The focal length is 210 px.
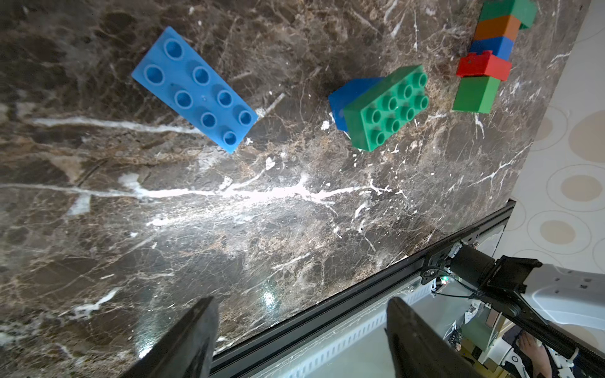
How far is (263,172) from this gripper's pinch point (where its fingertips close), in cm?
11.3

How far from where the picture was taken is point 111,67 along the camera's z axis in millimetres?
117

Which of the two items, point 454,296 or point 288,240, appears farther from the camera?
point 454,296

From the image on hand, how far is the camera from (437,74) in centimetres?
25.4

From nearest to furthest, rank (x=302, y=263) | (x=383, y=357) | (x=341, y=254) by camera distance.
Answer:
(x=302, y=263) → (x=341, y=254) → (x=383, y=357)

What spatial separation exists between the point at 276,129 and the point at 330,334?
29.5 cm

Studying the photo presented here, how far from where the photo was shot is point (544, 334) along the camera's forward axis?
34.7 centimetres

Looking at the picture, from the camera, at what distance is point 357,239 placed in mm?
283

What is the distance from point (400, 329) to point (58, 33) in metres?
0.201

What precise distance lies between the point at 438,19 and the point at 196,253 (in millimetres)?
326

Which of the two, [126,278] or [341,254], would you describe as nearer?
[126,278]

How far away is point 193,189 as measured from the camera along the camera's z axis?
15.9 cm

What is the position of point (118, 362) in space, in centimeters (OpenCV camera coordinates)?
(-15.1, 13.5, 17.5)

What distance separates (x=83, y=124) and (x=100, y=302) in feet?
0.389

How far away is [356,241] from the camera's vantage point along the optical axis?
28.4cm

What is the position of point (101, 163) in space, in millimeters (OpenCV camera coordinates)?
(-120, -14, 128)

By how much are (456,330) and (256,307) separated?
840mm

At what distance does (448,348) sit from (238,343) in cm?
23.7

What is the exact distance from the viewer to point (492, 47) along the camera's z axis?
9.85 inches

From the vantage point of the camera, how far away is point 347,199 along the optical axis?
248 millimetres

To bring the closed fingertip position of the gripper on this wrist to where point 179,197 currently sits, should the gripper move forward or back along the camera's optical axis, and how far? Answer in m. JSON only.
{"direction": "forward", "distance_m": 0.061}

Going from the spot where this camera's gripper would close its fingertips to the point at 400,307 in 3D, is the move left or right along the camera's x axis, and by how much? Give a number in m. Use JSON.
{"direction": "right", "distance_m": 0.040}

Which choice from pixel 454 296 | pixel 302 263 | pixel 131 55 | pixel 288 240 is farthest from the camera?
pixel 454 296

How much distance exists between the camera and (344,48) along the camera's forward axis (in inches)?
7.21

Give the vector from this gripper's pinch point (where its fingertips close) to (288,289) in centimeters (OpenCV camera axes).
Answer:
(-1.3, 6.0, 15.3)

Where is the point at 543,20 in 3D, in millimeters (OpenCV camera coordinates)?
(391, -253, 339)

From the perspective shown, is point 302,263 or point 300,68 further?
point 302,263
